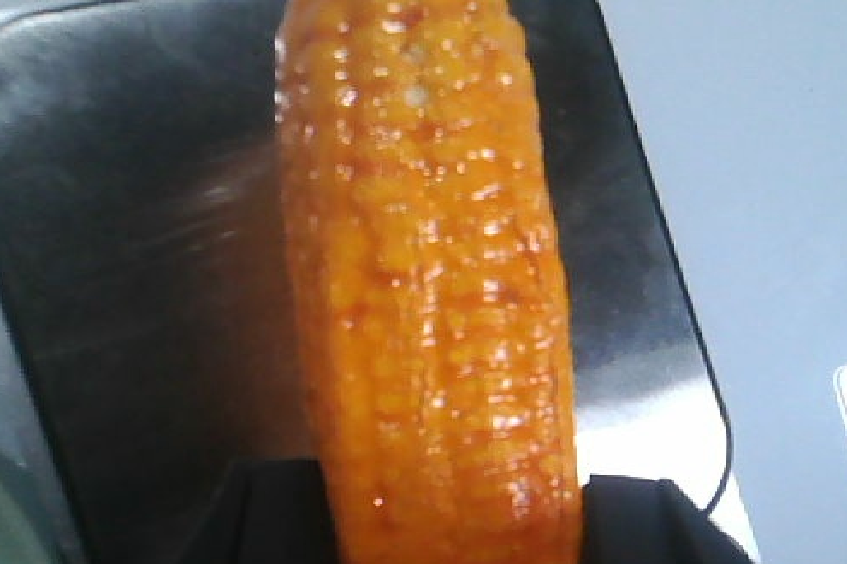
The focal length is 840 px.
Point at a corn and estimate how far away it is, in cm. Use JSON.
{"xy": [428, 270], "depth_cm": 9.6}
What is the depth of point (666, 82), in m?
0.246
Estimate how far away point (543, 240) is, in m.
0.102
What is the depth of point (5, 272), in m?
0.146
